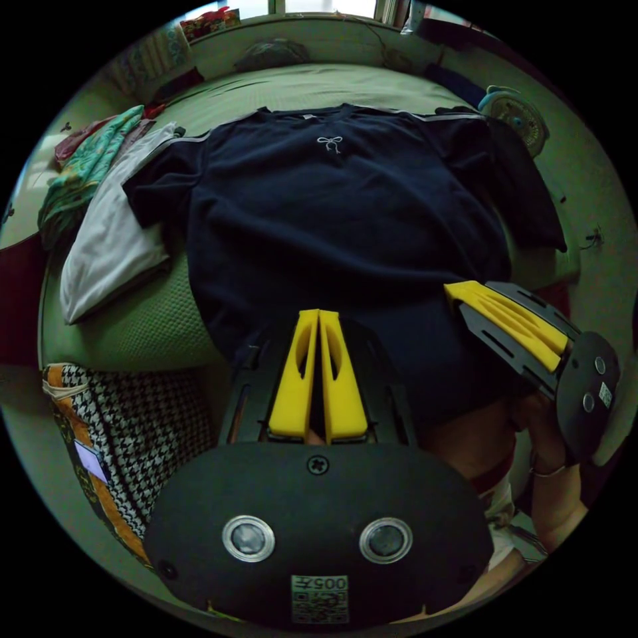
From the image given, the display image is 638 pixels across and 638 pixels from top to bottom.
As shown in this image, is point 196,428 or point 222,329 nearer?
point 222,329

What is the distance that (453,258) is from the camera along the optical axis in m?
0.173

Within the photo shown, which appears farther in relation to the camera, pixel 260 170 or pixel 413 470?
pixel 260 170

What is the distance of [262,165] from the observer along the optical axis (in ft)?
0.592

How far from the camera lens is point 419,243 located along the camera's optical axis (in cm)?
17.5

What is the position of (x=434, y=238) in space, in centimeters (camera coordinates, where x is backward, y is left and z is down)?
(-17.3, -12.5, -9.4)

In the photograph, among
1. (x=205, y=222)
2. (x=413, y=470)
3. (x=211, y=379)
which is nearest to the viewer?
(x=413, y=470)

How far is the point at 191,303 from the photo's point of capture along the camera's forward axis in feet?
0.580

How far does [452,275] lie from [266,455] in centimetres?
22.5

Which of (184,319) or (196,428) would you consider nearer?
(184,319)

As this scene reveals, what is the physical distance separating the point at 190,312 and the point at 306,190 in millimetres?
191

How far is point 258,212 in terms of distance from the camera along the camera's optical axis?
0.174m

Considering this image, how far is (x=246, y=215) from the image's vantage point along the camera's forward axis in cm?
17.0

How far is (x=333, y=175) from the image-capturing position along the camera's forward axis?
18.5 centimetres

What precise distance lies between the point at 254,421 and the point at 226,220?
0.640 feet

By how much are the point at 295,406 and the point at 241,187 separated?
0.789 feet

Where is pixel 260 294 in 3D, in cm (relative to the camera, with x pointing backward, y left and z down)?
(-17.1, 5.9, -2.8)

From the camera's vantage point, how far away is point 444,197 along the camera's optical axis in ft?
0.598

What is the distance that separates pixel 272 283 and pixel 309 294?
0.037 metres

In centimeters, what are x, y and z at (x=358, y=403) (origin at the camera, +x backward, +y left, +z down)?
(-7.0, -1.5, 3.2)

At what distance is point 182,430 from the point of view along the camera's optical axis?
1.177 ft

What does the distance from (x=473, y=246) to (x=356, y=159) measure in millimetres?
191

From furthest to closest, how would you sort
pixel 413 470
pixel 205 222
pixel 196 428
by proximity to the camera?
pixel 196 428
pixel 205 222
pixel 413 470
